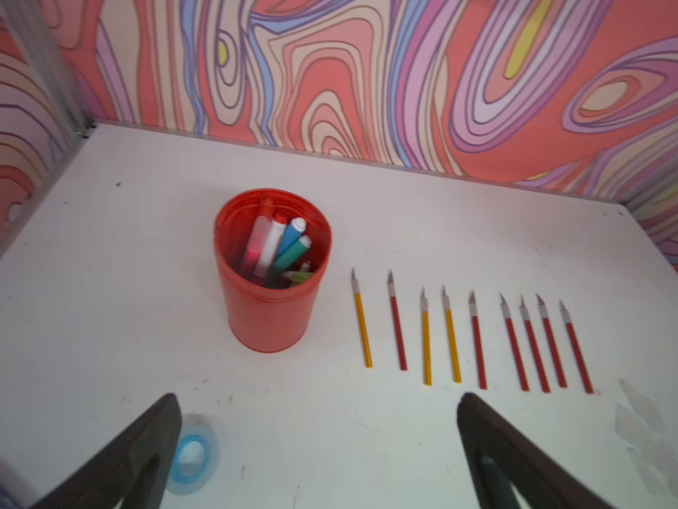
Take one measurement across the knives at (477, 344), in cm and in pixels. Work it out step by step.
True span ≈ 13.0 cm
Edge pixels: (471, 292), (483, 389)
Apparent span = sqrt((483 - 471)^2 + (389 - 292)^2) = 98 px
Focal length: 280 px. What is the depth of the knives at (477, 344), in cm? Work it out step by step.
Depth = focal length * true span / apparent span = 280 * 13.0 / 98 = 37.1 cm
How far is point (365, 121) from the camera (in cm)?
55.0
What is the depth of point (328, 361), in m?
0.35
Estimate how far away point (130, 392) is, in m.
0.29
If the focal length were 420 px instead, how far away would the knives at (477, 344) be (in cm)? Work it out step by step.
Depth = focal length * true span / apparent span = 420 * 13.0 / 98 = 55.7 cm
